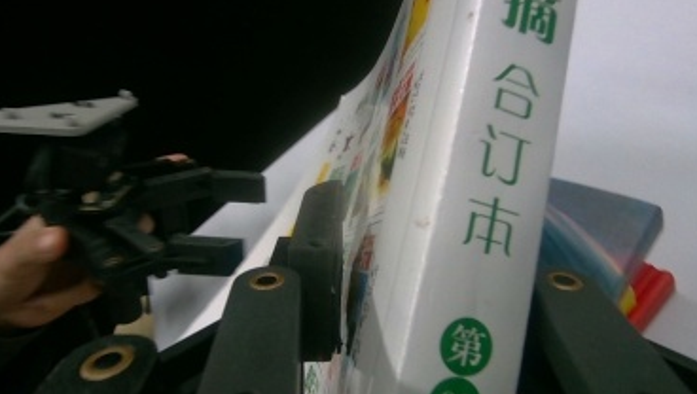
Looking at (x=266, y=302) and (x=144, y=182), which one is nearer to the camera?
(x=266, y=302)

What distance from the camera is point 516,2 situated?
0.209 ft

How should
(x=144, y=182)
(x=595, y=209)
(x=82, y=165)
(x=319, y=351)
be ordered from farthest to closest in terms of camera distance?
1. (x=144, y=182)
2. (x=82, y=165)
3. (x=595, y=209)
4. (x=319, y=351)

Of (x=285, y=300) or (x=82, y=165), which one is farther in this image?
(x=82, y=165)

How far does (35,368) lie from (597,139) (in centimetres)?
43.2

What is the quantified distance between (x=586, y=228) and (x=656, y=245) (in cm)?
5.2

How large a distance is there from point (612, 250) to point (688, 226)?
6.4 centimetres

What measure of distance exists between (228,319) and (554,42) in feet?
0.218

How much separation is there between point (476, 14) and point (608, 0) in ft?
1.071

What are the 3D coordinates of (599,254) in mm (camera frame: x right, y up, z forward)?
(86, -20, 141)

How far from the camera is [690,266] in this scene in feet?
0.531

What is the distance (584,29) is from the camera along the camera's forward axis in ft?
0.982

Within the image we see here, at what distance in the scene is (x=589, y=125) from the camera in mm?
236

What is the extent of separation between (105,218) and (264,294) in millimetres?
224

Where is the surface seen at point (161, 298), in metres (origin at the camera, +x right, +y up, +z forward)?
(-0.159, -0.086, 0.354)

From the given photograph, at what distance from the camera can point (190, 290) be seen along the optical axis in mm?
339

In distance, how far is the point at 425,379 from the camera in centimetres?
5.5

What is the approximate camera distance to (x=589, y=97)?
25.1 cm

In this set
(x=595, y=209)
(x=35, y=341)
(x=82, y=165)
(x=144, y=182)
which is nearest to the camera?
(x=595, y=209)

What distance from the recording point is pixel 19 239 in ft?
0.793

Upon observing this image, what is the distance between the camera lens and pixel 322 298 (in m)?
0.077

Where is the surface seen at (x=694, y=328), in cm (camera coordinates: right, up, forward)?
(12.5, -4.8, 14.8)

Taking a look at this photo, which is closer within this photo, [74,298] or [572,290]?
[572,290]
